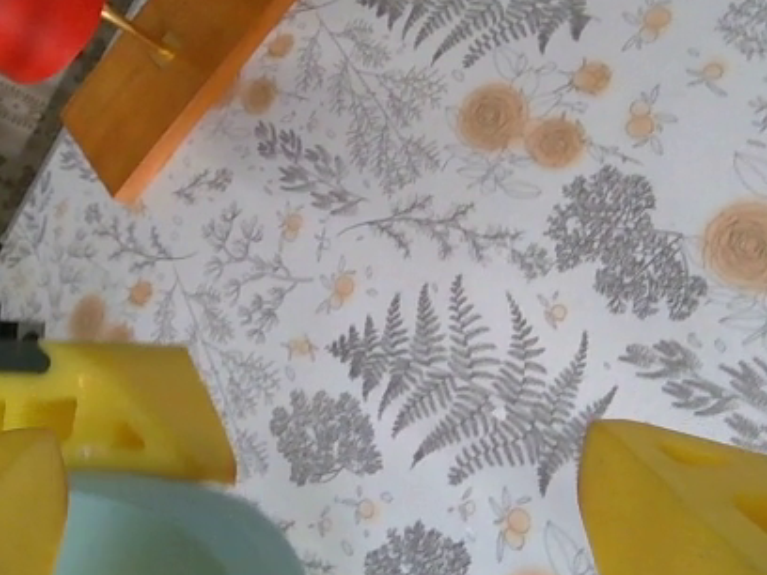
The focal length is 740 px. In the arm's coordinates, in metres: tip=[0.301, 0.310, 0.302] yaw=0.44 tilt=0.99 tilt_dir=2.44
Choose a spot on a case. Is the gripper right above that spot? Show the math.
Case: at (177, 568)
Where the gripper would land: (676, 493)
Error right in the image ≈ -0.025 m
Error up in the image ≈ -0.014 m
Image right, in the arm's axes = (cos(yaw), sin(yaw)) = (cos(0.44), sin(0.44)) = (0.905, 0.426)
Image up, in the arm's axes = (-sin(yaw), cos(yaw)) = (-0.426, 0.905)
Move = error right * image right + error up * image up = -0.025 * (0.905, 0.426) + (-0.014) * (-0.426, 0.905) = (-0.017, -0.023) m
Target = tip + move = (0.301, 0.310) + (-0.017, -0.023) = (0.284, 0.287) m
Length of the move = sqrt((-0.017)^2 + (-0.023)^2) = 0.029 m
Lined up (within 0.02 m)? 0.029 >= 0.02, so no
